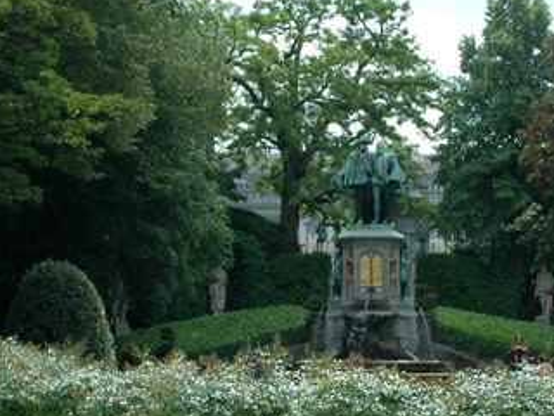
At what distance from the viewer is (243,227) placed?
47843 mm

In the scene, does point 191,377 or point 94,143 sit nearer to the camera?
point 191,377

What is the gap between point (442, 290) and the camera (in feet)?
156

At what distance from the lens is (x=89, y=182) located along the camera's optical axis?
30.0 meters

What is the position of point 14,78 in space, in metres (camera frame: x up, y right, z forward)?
(2.79, -5.73, 24.35)

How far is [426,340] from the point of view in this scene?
29.9 metres

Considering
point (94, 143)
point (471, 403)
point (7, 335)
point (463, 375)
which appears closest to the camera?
point (471, 403)

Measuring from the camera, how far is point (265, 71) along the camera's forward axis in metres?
46.4

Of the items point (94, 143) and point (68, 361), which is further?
point (94, 143)

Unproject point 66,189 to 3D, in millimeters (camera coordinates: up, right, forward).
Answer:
(465, -5760, 30154)

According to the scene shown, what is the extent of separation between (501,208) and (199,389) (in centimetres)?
3899

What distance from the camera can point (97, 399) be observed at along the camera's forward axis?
9.93m

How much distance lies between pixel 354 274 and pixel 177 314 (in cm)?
1654

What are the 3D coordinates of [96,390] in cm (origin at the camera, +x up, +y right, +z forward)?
(-180, -177, 1057)

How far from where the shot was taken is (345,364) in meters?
8.72

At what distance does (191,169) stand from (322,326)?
19.9 ft

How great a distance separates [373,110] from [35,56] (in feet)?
83.2

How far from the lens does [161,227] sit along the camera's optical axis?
30.9m

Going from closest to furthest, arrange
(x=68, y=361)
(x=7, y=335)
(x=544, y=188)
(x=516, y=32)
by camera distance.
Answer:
(x=68, y=361), (x=7, y=335), (x=544, y=188), (x=516, y=32)

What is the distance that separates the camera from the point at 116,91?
26.1 meters

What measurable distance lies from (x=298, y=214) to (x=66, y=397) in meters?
37.0

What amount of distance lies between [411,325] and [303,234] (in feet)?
158

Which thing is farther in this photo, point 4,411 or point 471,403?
point 4,411
